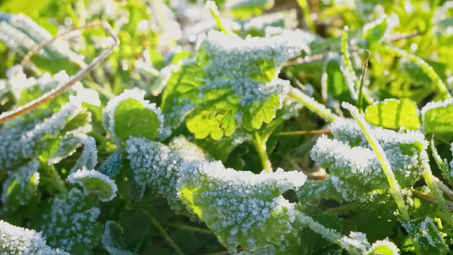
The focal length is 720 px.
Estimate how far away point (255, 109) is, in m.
0.202
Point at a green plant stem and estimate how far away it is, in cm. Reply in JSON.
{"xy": [381, 160], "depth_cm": 17.3}
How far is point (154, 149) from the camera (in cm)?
20.2
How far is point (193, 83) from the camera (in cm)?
21.0
